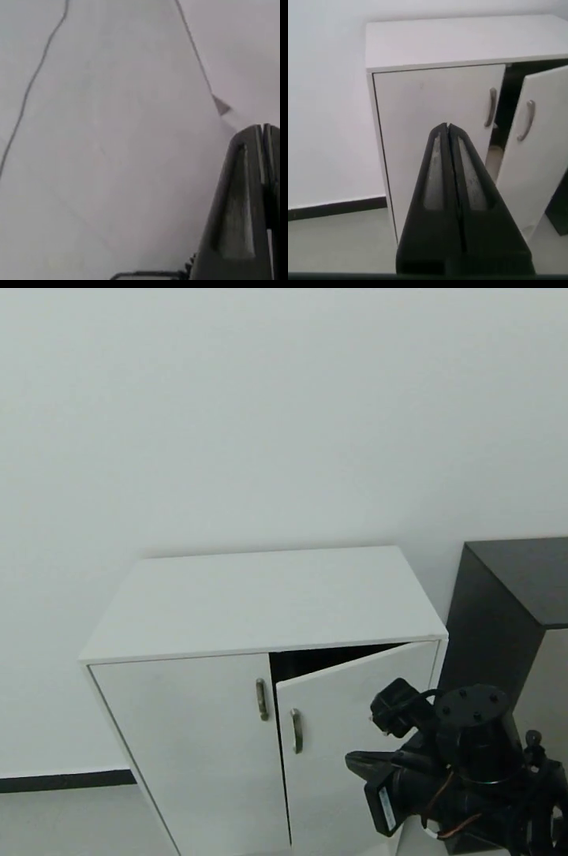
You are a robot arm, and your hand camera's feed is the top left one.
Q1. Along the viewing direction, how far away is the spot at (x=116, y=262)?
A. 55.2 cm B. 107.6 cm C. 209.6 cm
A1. B. 107.6 cm

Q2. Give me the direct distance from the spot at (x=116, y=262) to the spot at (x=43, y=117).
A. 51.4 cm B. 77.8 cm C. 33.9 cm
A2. A. 51.4 cm

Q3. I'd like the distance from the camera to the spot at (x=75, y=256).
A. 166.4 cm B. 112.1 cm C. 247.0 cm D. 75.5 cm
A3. B. 112.1 cm

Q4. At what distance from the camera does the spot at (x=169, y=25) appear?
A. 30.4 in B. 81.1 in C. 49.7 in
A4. C. 49.7 in

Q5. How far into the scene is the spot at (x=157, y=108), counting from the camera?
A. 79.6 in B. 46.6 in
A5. B. 46.6 in

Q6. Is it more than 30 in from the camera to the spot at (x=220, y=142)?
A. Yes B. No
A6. A. Yes

